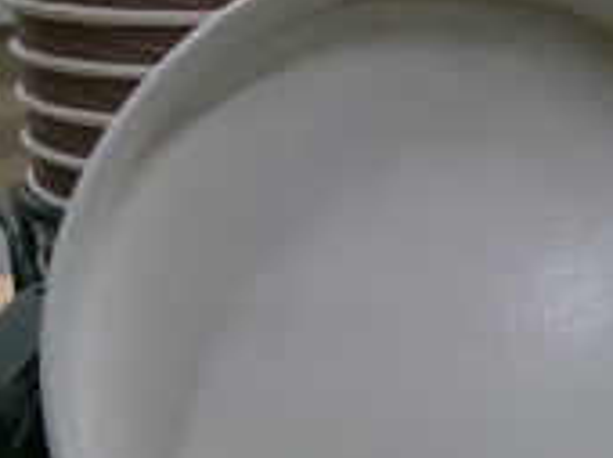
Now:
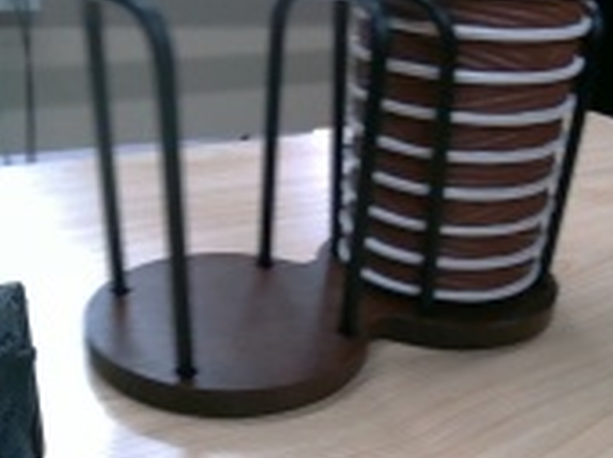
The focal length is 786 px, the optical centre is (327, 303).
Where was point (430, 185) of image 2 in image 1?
hidden
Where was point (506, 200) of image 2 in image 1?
hidden
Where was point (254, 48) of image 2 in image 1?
hidden
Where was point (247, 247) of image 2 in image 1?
out of view
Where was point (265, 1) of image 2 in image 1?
hidden
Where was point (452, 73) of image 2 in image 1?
hidden
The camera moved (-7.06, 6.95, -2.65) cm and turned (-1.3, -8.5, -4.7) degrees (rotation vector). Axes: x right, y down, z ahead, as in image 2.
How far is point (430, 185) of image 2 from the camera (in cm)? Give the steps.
Same point in image 1: hidden, so can't triangulate
Estimated depth ≈ 28.2 cm
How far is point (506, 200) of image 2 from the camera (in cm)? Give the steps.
Same point in image 1: hidden, so can't triangulate
Estimated depth ≈ 29.3 cm
